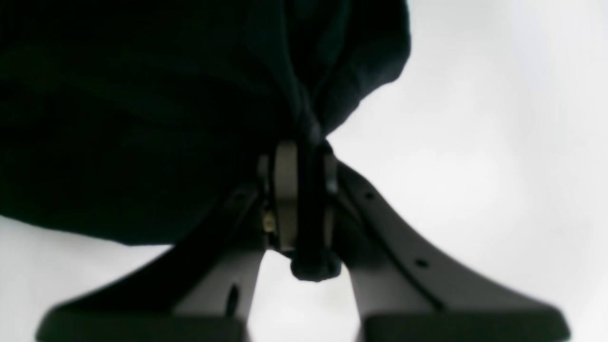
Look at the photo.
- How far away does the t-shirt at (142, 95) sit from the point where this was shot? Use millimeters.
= 128
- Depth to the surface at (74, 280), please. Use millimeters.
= 172
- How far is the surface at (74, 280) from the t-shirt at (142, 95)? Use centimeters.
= 14.0
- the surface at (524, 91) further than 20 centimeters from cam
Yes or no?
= no
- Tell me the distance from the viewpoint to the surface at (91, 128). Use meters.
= 0.134
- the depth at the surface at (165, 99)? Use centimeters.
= 12.8
